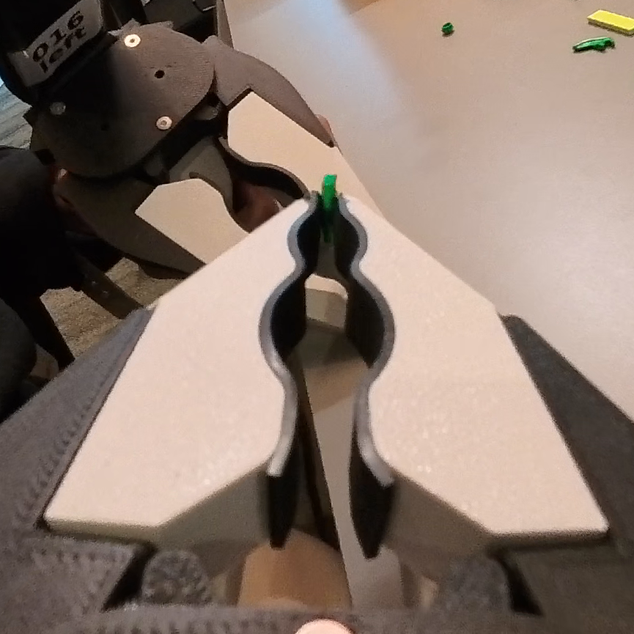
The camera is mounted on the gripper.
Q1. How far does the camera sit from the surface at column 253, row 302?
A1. 9.7cm

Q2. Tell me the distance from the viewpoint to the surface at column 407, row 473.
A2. 7.2cm

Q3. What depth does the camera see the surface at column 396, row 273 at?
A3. 10.3cm

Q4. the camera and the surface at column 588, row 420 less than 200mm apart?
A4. Yes

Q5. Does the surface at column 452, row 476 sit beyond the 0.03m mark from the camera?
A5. Yes

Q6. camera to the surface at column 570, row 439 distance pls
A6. 7.6cm

